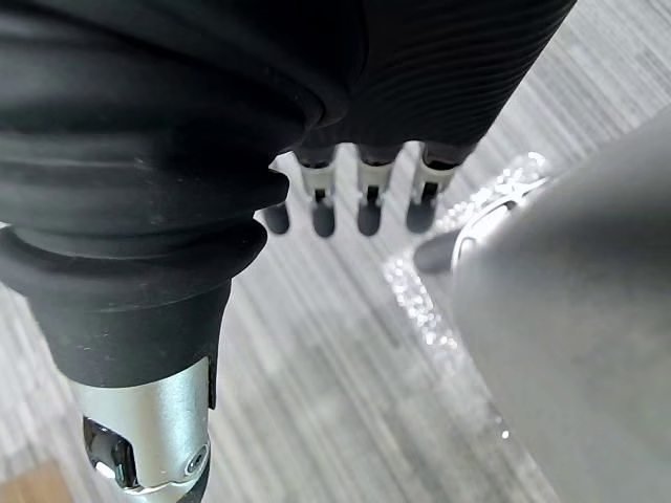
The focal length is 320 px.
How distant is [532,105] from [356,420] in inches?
24.42

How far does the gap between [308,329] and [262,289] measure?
4.63 inches

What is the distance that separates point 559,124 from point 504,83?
0.59 m

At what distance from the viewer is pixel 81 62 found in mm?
40

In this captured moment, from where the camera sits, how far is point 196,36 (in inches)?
1.69

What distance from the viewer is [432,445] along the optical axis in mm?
553

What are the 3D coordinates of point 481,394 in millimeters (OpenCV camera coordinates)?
(258, 219, 535)

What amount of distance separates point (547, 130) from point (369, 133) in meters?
0.58

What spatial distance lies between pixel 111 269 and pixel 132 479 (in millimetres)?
51

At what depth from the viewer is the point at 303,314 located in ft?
1.97

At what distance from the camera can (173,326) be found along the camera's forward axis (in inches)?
2.65

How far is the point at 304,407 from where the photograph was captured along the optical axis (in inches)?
23.76

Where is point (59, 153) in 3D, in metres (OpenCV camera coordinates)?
(-0.039, -0.016, 0.046)

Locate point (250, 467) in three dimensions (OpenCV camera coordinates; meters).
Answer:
(-0.156, 0.405, 0.630)

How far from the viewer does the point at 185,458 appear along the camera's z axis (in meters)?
0.08

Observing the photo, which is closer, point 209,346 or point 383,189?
point 209,346

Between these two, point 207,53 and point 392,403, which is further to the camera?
point 392,403

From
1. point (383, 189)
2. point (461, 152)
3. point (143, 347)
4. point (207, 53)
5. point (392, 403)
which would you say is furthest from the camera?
point (392, 403)

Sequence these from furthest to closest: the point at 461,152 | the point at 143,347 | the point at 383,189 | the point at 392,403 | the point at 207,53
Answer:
the point at 392,403 → the point at 383,189 → the point at 461,152 → the point at 143,347 → the point at 207,53

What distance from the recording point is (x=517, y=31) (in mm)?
56

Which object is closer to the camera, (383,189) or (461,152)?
(461,152)

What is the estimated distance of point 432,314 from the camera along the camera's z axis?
0.55 metres

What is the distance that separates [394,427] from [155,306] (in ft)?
1.97
